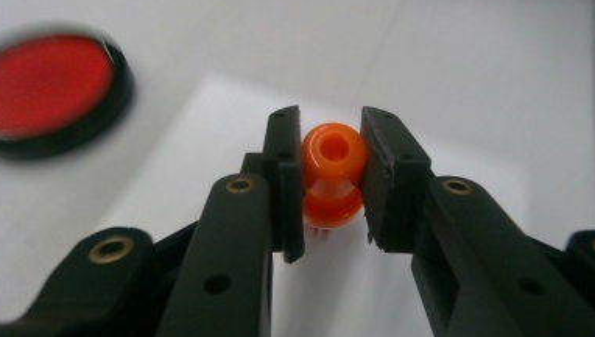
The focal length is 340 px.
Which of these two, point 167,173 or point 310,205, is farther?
point 167,173

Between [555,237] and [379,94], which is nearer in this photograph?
[555,237]

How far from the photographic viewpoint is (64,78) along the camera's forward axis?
14.5cm

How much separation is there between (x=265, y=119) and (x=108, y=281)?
10.4 centimetres

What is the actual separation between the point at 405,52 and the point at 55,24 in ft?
0.60

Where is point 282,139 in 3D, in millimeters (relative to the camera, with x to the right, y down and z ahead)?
(-4, -8, 90)

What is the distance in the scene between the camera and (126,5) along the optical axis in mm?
189

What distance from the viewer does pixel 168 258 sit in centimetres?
7.2

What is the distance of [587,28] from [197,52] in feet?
0.70

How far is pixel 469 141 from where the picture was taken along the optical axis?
0.14m

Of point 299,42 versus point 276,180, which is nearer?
point 276,180

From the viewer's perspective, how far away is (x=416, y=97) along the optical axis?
15.6cm

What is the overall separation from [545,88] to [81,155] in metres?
0.21

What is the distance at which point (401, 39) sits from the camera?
176 mm

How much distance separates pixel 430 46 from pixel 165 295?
0.553 ft

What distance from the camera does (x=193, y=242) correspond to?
0.06m

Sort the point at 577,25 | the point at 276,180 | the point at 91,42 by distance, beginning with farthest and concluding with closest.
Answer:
the point at 577,25 > the point at 91,42 > the point at 276,180

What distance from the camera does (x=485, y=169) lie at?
0.14 metres

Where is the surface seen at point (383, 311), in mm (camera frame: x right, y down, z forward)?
(28, 46, 109)

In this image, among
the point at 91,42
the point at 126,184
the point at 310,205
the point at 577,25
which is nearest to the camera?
the point at 310,205

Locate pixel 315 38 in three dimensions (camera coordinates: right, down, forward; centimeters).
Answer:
(0.9, -6.8, 17.6)

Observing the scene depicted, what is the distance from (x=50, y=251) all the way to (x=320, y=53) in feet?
0.46

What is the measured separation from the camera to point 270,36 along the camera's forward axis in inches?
6.95
